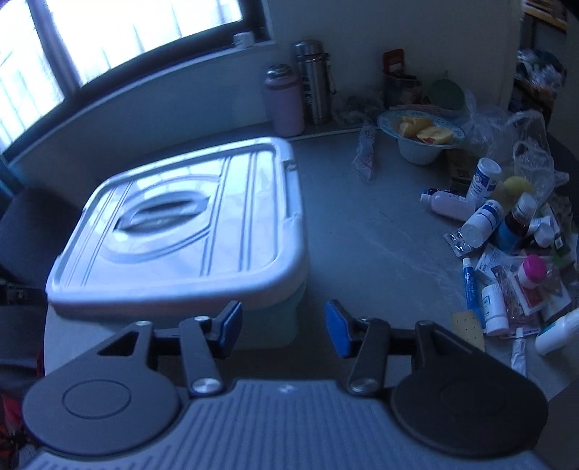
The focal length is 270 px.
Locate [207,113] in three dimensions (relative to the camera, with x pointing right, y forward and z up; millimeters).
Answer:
(-229, 693, 378)

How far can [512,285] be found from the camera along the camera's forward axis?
0.29m

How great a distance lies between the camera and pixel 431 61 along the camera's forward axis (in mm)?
563

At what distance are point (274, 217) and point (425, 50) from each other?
0.73m

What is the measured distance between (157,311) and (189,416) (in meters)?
0.18

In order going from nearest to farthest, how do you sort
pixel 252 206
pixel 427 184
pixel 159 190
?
pixel 252 206, pixel 159 190, pixel 427 184

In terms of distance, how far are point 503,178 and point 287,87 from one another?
514mm

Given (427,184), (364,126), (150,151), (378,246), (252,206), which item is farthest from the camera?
(150,151)

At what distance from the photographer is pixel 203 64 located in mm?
576

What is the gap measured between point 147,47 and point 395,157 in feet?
2.78

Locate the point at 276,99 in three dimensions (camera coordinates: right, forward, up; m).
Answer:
(-0.022, 0.578, 0.345)

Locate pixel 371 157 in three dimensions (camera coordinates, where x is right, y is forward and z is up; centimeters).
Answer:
(18.0, 52.4, 18.0)

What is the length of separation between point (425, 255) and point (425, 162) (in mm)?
241

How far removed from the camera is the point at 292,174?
0.28 metres

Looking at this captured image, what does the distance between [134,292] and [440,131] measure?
56.5cm

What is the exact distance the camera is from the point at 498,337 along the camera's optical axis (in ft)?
0.91

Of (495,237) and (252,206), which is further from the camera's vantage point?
(495,237)

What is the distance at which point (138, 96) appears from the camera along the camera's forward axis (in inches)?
24.02

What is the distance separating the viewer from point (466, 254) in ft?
1.21

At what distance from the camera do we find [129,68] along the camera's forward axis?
632mm

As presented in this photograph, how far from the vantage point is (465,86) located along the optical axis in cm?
61.2

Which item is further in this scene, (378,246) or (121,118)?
(121,118)

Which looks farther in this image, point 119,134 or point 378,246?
point 119,134
